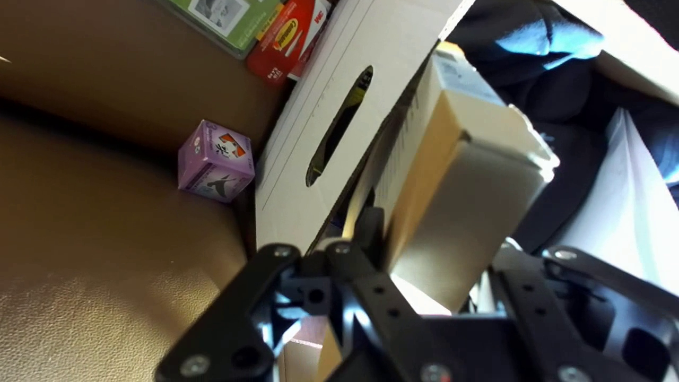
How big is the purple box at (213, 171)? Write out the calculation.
Actual span ~ 8.2 cm
Opposite edges: (205, 197), (228, 129)
Span in the image = sqrt((228 - 205)**2 + (197 - 129)**2) = 72 px
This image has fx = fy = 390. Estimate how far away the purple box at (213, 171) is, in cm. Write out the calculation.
Distance = focal length * actual span / span in the image = 390 * 8.2 / 72 = 44.4 cm
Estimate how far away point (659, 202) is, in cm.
30.6
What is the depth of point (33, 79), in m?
0.364
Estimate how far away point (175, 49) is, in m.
0.388
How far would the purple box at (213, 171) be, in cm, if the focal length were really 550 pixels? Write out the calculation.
Distance = focal length * actual span / span in the image = 550 * 8.2 / 72 = 62.6 cm
